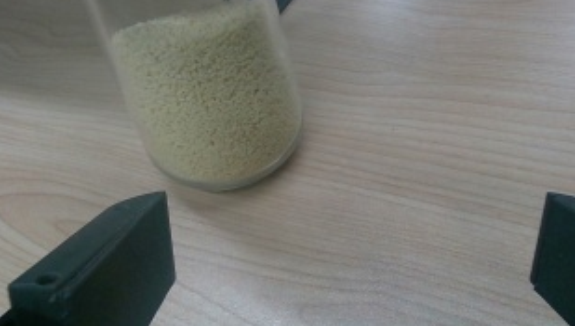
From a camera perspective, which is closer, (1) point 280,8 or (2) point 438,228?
(2) point 438,228

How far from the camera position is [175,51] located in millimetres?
93

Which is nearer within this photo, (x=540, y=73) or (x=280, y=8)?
(x=540, y=73)

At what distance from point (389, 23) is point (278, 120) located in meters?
0.09

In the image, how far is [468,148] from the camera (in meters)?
0.12

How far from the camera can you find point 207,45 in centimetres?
9.3

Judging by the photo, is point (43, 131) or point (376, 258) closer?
point (376, 258)

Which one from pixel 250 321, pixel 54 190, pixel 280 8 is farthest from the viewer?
pixel 280 8

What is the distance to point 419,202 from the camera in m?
0.11

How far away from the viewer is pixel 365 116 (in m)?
0.14

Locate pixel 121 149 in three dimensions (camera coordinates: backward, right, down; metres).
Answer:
(-0.147, -0.058, -0.004)

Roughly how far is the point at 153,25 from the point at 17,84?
0.427 feet

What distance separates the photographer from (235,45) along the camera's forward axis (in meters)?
0.10

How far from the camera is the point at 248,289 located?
103 millimetres

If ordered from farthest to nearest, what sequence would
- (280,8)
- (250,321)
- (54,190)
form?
(280,8) > (54,190) > (250,321)

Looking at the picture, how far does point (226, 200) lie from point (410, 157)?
0.06 m

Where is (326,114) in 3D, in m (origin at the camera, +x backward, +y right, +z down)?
(-0.143, 0.014, -0.017)

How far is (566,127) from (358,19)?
0.10 metres

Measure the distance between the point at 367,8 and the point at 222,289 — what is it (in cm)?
14.2

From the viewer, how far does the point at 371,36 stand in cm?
17.1

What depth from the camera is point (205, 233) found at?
11.7 centimetres

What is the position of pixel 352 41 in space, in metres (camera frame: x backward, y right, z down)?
(-0.170, 0.028, -0.050)
